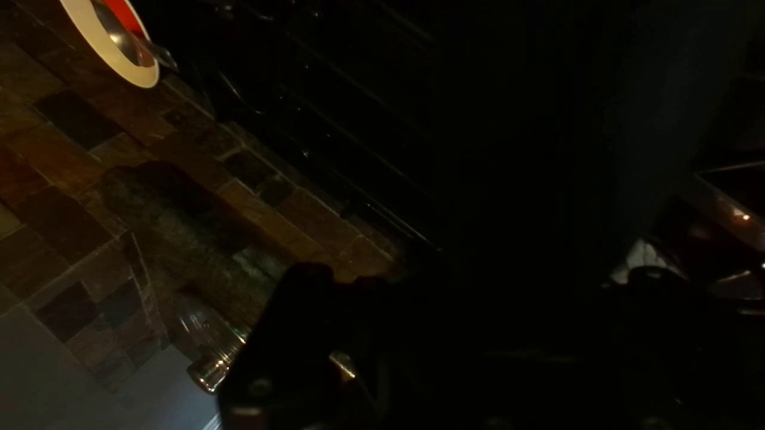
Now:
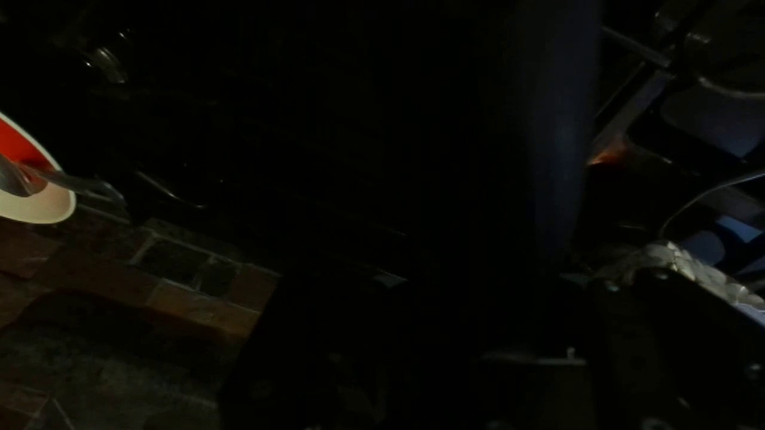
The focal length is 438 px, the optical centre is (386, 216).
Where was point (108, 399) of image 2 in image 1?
[159, 240]
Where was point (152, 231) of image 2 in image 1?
[241, 141]
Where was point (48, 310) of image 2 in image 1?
[150, 172]
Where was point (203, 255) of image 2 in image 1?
[272, 171]
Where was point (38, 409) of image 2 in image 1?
[119, 234]
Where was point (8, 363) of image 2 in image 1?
[108, 192]
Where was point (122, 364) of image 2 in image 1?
[173, 216]
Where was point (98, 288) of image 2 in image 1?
[188, 168]
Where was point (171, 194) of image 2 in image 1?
[239, 97]
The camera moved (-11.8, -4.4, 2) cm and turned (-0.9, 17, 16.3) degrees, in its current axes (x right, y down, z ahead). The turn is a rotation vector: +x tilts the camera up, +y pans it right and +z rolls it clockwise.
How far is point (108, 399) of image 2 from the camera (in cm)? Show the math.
In image 1: (159, 240)
Lens distortion: small
With the camera's turn undone = (159, 240) rotated by (0.9, -17, -16.3) degrees = (-19, 337)
Disparity in x = -19 - 108 = -127 px
Pixels from centre = -19 - 386 = -405 px
Depth = (focal length · move right - pixels from centre · move ahead) / disparity = (438 · (-11.8) - (-405) · 2) / (-127) = (-5168.4 - (-810)) / (-127) = -4358.4 / (-127) = 34.3 cm
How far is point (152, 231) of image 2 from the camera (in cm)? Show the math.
In image 1: (241, 141)
Lens distortion: small
With the camera's turn undone = (241, 141) rotated by (0.9, -17, -16.3) degrees = (56, 192)
Disparity in x = 56 - 152 = -96 px
Pixels from centre = 56 - 386 = -330 px
Depth = (focal length · move right - pixels from centre · move ahead) / disparity = (438 · (-11.8) - (-330) · 2) / (-96) = (-5168.4 - (-660)) / (-96) = -4508.4 / (-96) = 47.0 cm
